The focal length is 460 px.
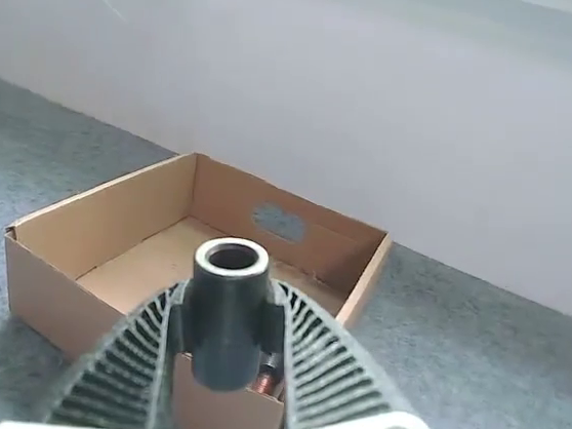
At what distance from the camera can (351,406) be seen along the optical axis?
0.08 meters

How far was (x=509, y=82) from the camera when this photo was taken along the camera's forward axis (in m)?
0.38

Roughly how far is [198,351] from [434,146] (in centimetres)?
35.9

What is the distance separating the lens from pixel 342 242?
1.246 ft

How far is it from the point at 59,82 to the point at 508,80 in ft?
1.65

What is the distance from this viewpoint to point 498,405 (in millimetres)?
324

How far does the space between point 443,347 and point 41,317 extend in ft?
0.92

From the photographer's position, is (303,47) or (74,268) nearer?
(74,268)

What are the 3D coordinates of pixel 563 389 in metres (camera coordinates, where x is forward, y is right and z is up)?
(0.353, 0.202, -0.127)

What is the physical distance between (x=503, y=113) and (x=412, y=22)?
10.7 cm

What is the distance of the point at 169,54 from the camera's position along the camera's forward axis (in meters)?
0.49

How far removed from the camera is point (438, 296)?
1.380 ft

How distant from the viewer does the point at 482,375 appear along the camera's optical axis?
0.35 meters

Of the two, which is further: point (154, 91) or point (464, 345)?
point (154, 91)

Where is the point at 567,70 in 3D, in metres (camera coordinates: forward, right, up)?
(0.363, 0.215, 0.111)

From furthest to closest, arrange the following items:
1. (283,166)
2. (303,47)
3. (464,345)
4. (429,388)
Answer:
(283,166) > (303,47) > (464,345) > (429,388)

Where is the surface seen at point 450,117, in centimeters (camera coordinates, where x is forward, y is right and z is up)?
(41.0, 14.3, 8.4)

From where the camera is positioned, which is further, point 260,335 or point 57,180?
point 57,180

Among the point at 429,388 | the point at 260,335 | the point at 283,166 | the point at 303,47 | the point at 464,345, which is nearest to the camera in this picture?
the point at 260,335

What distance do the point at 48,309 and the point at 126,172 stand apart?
0.23 m

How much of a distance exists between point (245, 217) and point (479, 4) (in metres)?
0.25

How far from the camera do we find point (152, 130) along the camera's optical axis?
0.54 m

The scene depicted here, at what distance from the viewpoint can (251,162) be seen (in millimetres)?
508
